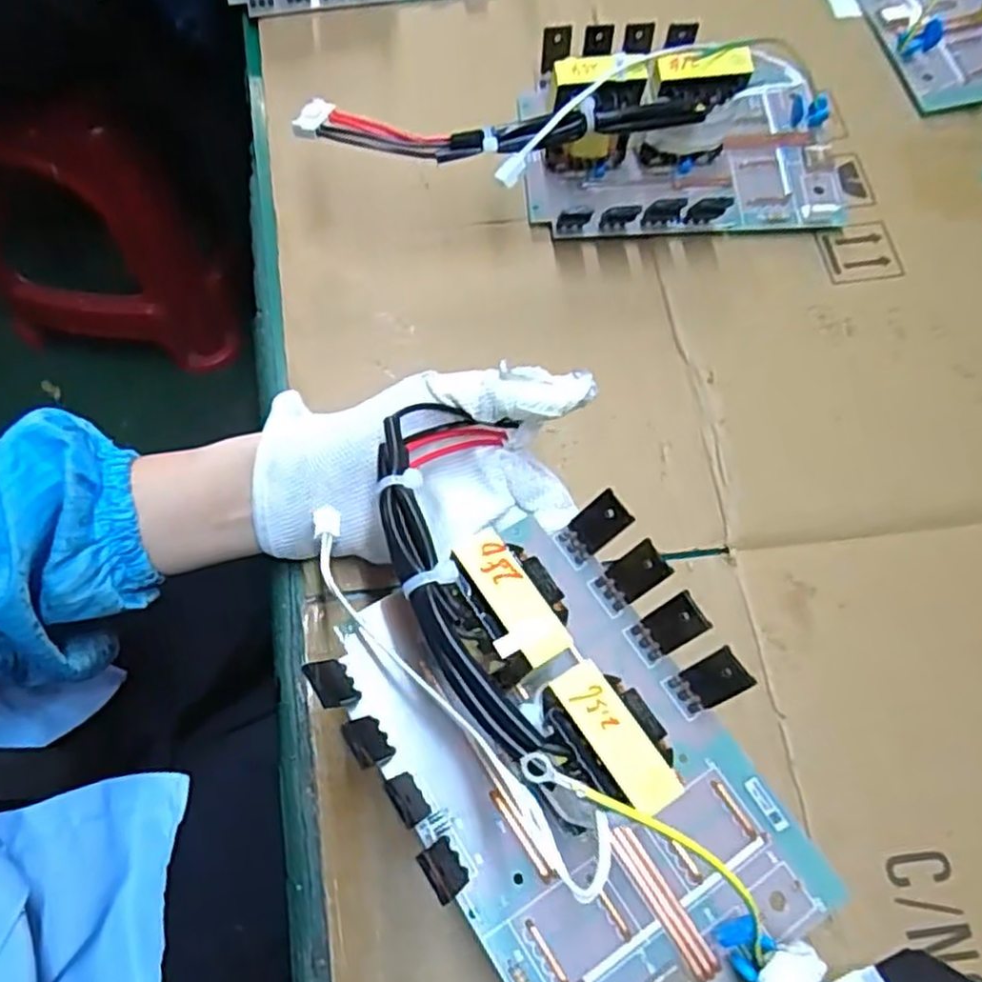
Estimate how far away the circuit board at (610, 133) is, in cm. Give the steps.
Endpoints: (293, 130), (829, 130)
True size ≈ 27.9 cm
Size in pixels = 829 − 293 = 536 px
Focal length ≈ 750 px
Distance from the camera = focal length × true size / size in pixels = 750 × 27.9 / 536 = 39.0 cm
